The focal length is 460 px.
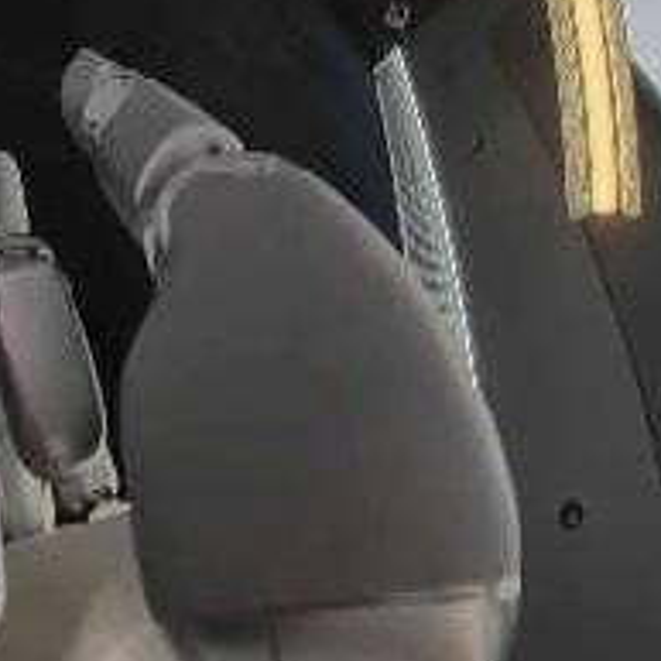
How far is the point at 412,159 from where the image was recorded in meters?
2.348

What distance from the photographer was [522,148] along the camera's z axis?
198.3 cm

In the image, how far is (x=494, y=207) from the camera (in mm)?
1991

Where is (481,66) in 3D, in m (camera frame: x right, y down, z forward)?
(0.841, -1.014, 2.286)

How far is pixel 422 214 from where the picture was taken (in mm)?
2179

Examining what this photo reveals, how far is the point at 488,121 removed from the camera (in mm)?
2152

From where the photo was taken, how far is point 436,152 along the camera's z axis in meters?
2.320

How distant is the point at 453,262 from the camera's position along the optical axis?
6.541 feet

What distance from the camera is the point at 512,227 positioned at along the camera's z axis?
1.904 meters

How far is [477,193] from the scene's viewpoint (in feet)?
6.800
